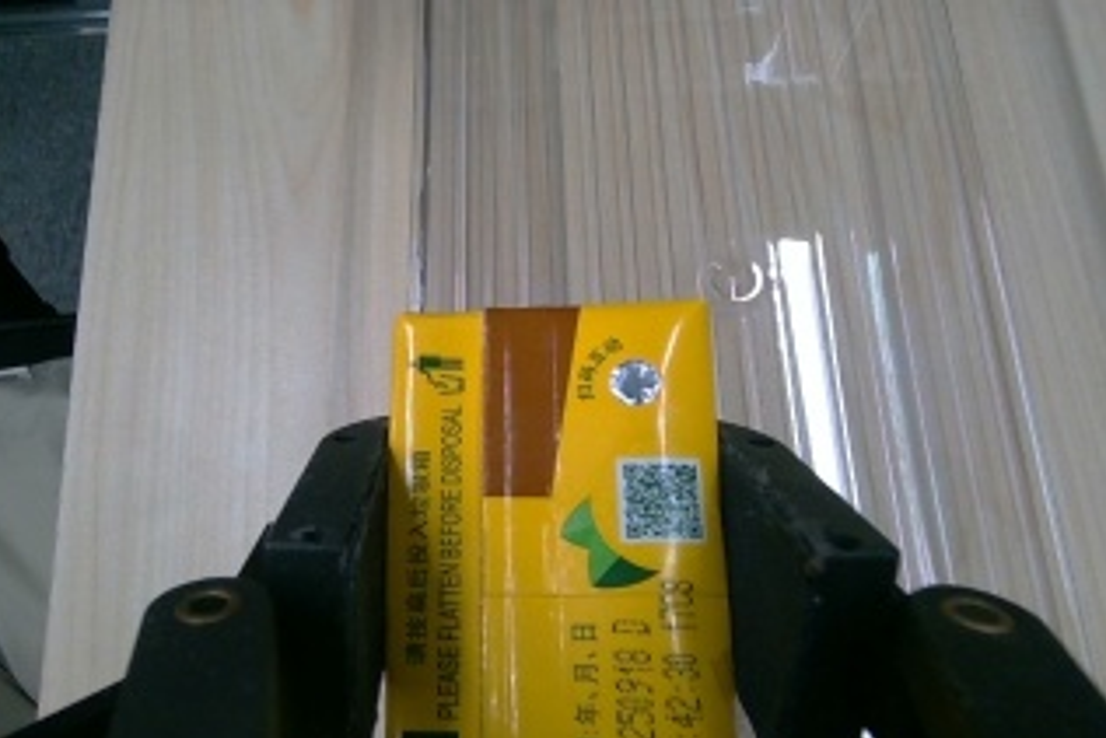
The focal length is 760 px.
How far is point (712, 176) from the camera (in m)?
0.23
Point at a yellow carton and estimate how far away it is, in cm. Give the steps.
Pixel: (558, 645)
Endpoints: (390, 571), (722, 571)
Size in the image = 722 - 390 = 332 px
Actual size: about 3.4 cm
Depth = focal length * actual size / size in the image = 760 * 3.4 / 332 = 7.8 cm
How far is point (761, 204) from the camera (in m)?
0.22
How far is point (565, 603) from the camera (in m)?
0.07
